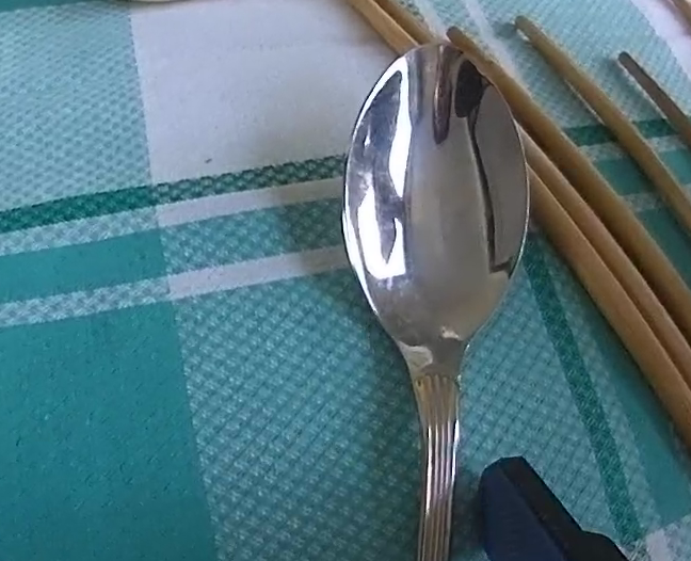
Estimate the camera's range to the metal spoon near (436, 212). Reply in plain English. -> Estimated at 5.3 inches.
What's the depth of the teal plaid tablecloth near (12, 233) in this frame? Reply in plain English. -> Estimated at 5.0 inches.
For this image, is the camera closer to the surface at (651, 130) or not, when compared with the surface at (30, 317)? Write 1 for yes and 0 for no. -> 0
